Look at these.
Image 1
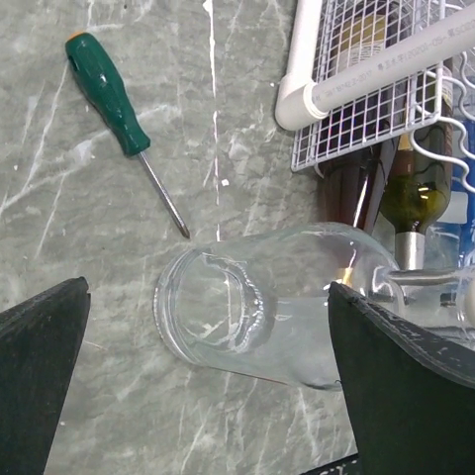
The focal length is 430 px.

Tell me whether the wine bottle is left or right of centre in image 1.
right

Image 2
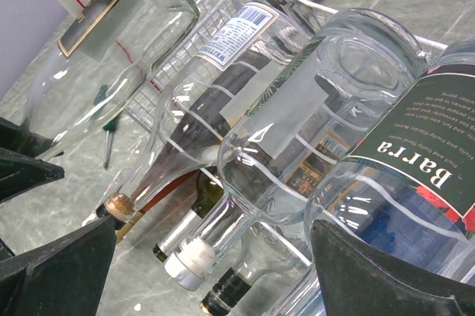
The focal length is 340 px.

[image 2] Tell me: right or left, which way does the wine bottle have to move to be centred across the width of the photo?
left

